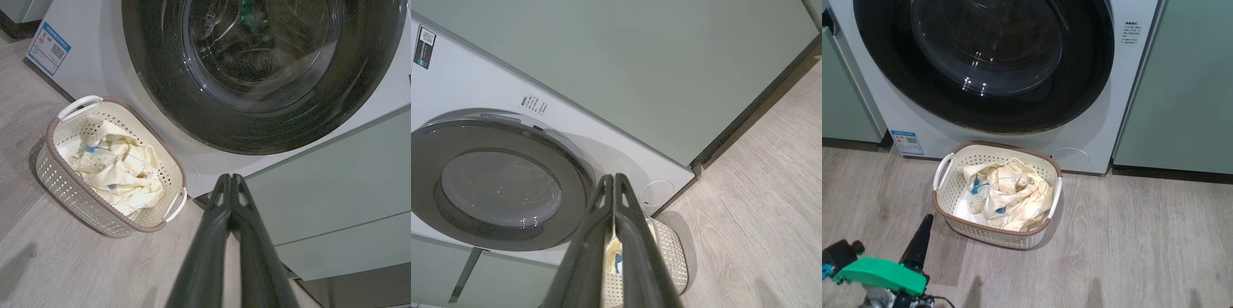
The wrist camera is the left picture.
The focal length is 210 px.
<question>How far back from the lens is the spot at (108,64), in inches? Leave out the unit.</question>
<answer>18.7</answer>
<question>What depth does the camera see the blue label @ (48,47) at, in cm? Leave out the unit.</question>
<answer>48.4</answer>
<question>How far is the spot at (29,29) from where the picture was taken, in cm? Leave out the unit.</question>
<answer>49.6</answer>
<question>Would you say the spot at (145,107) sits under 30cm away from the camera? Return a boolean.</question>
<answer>False</answer>
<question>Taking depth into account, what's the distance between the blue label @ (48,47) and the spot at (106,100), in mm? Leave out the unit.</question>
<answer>174</answer>
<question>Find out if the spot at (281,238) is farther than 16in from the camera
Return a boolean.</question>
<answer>True</answer>
